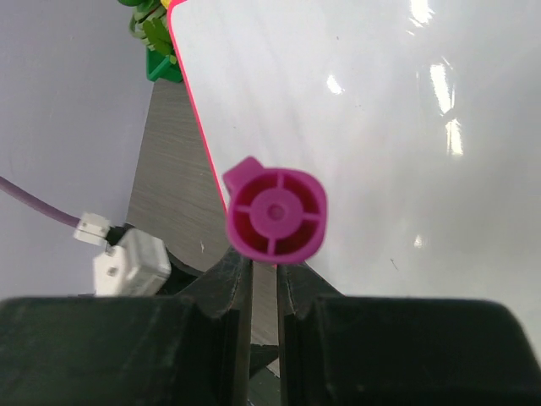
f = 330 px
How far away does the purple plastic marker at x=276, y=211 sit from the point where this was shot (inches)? 2.8 inches, roughly.
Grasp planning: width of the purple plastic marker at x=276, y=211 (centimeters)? Probably around 2.1 centimeters.
